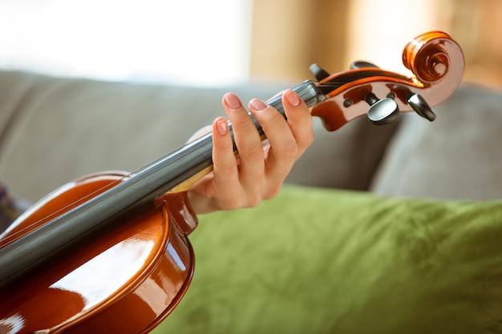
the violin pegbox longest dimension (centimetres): 11
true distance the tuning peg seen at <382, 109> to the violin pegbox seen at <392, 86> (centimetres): 5
